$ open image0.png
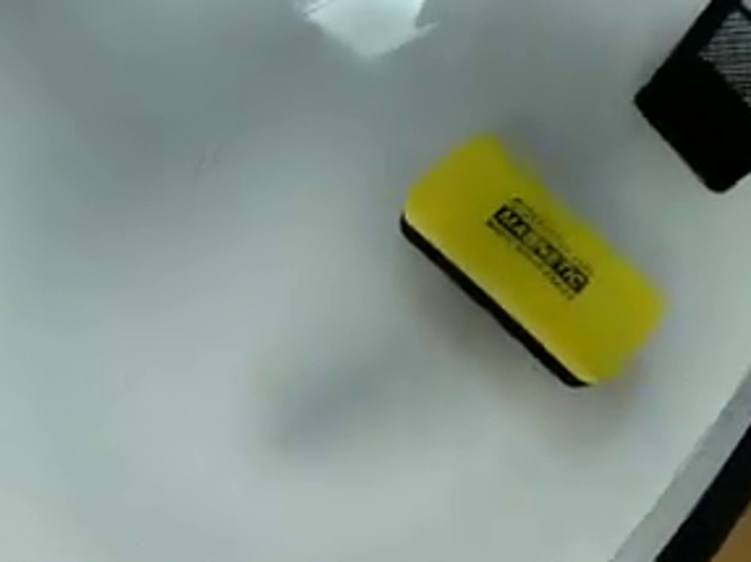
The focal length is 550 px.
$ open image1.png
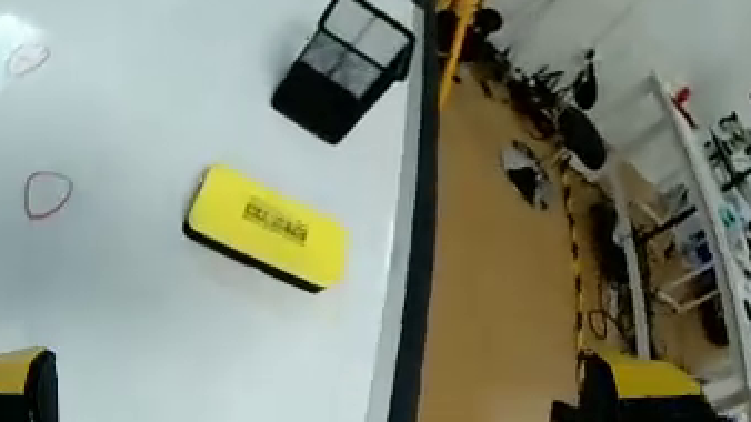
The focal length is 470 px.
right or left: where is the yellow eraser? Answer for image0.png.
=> right
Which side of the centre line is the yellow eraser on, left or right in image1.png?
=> left
